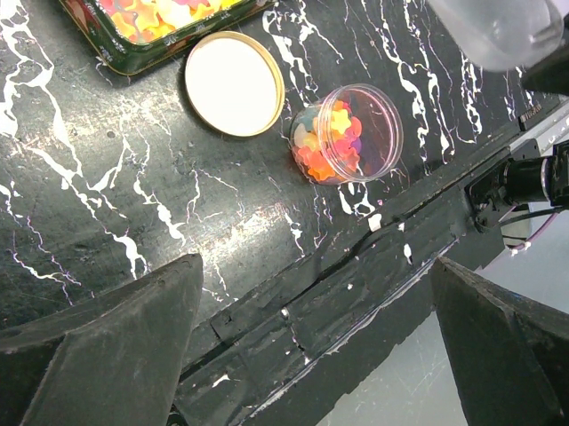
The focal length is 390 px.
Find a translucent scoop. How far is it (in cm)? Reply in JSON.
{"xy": [507, 31], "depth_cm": 24.5}
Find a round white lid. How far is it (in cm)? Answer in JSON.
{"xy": [232, 74], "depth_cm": 31.8}
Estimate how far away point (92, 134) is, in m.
0.262
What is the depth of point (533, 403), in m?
0.078
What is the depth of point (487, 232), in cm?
53.1
